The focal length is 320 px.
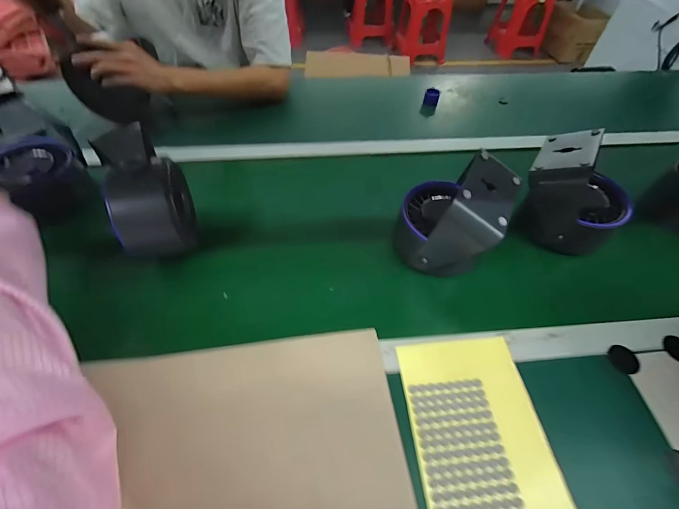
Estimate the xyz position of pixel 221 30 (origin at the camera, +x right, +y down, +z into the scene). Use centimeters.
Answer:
(-28.7, -54.7, 79.0)

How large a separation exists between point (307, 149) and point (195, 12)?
1.468 ft

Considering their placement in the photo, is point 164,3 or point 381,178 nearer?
point 381,178

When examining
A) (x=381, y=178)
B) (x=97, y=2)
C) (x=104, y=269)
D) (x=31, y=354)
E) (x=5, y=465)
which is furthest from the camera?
(x=97, y=2)

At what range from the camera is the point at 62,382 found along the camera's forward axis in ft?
0.821

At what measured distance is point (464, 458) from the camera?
0.351 m

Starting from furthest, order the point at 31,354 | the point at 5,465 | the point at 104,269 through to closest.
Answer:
the point at 104,269 → the point at 31,354 → the point at 5,465

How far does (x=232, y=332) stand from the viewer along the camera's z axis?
0.616m

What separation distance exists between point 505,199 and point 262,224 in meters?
0.450

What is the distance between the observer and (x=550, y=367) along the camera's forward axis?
1.403 feet

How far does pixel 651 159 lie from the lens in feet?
2.027

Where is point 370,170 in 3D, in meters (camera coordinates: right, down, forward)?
(0.063, -0.167, 0.646)

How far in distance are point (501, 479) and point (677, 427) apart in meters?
0.235

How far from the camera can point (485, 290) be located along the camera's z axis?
514 millimetres

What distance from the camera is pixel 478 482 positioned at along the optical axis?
0.339 metres

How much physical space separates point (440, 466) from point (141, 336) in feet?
1.527

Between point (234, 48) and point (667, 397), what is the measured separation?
1046 millimetres

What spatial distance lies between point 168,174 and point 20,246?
0.550 feet

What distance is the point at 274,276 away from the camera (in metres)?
0.665

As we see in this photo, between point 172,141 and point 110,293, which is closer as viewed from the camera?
point 110,293

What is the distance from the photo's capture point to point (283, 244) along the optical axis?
2.220 ft

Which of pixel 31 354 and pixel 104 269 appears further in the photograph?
pixel 104 269

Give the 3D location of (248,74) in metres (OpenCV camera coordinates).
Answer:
(-0.205, -0.406, 0.732)
